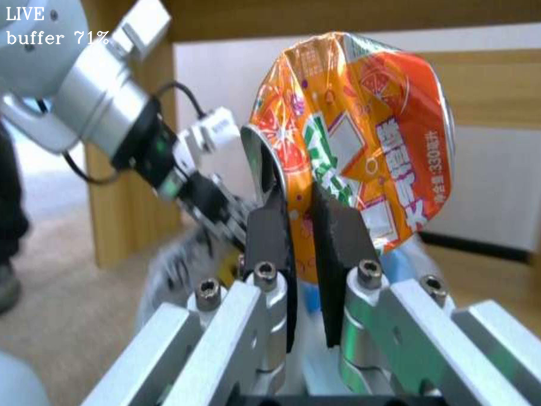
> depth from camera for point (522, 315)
65.5 centimetres
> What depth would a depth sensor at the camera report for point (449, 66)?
49.5 centimetres
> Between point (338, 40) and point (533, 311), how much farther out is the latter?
51.2 centimetres
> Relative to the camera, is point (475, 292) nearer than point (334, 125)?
no
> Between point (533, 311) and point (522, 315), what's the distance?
4.1 centimetres
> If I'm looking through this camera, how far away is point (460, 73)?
49.0 centimetres
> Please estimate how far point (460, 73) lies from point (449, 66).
1.9 centimetres
